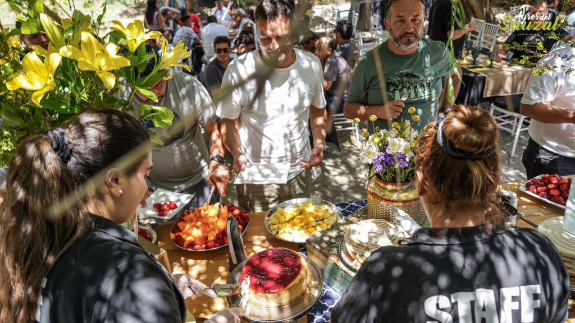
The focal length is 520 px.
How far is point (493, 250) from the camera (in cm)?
128.4
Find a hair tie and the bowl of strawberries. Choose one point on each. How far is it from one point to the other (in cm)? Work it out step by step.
Hair tie: at (455, 150), depth ≈ 129.6 cm
Bowl of strawberries: at (206, 227), depth ≈ 205.1 cm
Difference in the image plane ≈ 79.5 cm
Depth difference = 205.1 − 129.6 = 75.5 cm
Total distance = √(difference in the image plane² + depth difference²) = √(79.5² + 75.5²) = 109.6 cm
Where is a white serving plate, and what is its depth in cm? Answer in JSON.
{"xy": [164, 199], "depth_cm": 226.3}
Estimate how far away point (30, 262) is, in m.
1.205
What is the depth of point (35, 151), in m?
1.208
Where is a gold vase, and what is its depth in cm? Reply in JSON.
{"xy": [394, 199], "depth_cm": 186.2}
